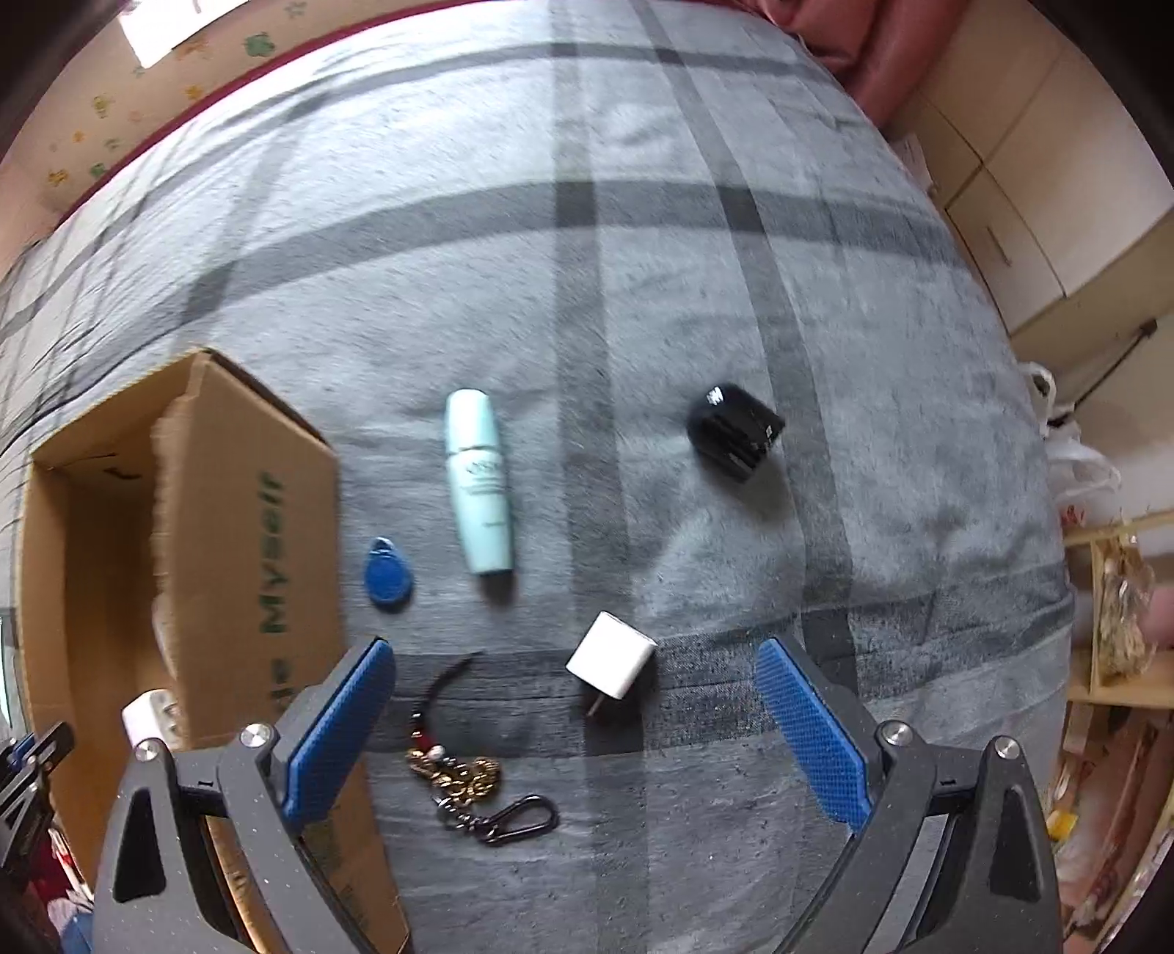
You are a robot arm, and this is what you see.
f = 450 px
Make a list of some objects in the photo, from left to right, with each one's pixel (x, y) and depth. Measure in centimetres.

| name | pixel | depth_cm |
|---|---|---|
| blue key fob | [388, 577] | 20.4 |
| metal keychain | [459, 784] | 18.6 |
| light blue bottle | [476, 475] | 19.8 |
| white plastic object | [612, 652] | 18.1 |
| black plastic object | [726, 425] | 19.3 |

